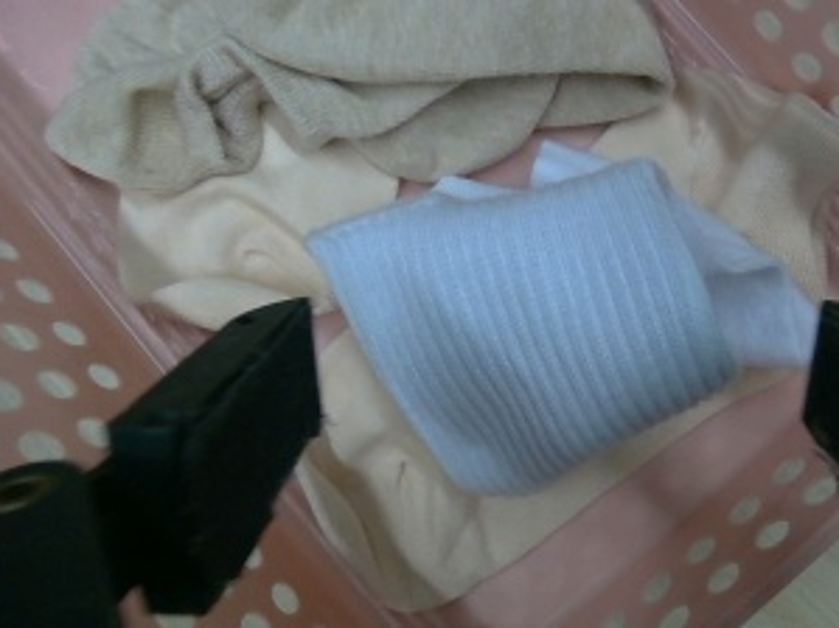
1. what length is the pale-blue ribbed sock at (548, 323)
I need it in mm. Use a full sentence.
The physical length of the pale-blue ribbed sock at (548, 323) comes to roughly 86 mm.
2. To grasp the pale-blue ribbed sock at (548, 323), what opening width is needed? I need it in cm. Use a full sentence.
The width across the pale-blue ribbed sock at (548, 323) works out to 5.3 cm.
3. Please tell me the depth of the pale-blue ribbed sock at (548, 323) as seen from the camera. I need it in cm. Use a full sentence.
Measured from the camera, the pale-blue ribbed sock at (548, 323) is 11.6 cm away.
